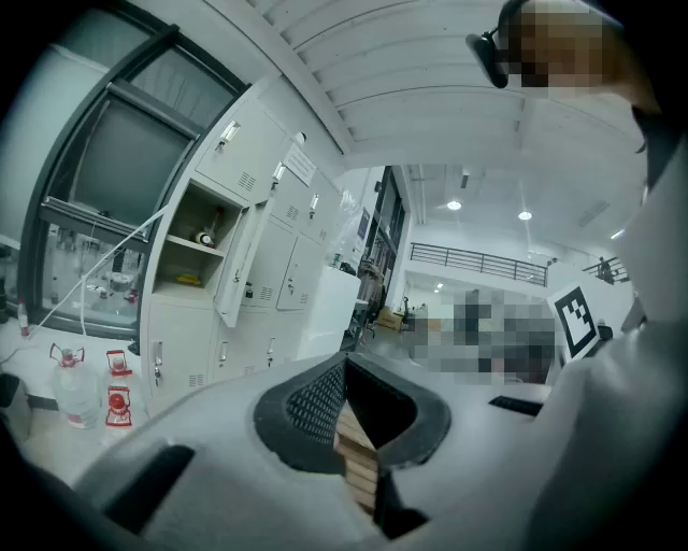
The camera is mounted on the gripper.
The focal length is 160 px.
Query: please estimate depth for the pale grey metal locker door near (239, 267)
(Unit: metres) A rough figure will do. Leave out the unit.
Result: 0.5
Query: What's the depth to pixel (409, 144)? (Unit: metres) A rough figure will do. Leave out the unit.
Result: 1.4
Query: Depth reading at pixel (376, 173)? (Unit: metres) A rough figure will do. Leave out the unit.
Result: 2.7
